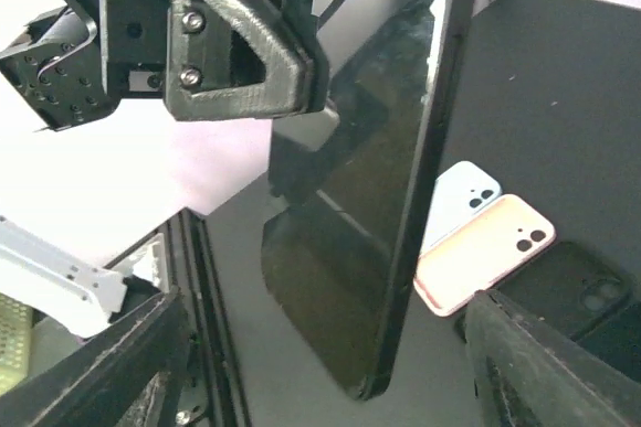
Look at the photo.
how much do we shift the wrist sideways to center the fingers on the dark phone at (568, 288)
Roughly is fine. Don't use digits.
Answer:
Right twenty-three centimetres
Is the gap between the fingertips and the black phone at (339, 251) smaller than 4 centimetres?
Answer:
Yes
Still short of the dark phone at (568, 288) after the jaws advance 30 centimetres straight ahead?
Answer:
No
